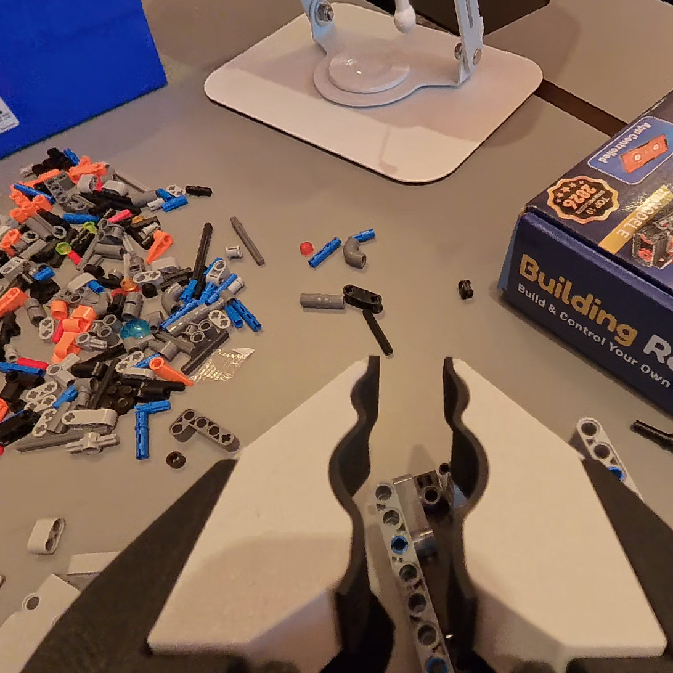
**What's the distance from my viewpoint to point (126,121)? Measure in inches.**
17.0 in.

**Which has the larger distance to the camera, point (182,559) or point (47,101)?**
Point (47,101).

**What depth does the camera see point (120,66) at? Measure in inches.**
16.8 in.

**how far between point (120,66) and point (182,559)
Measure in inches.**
17.2 in.

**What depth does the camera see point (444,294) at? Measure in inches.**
10.9 in.

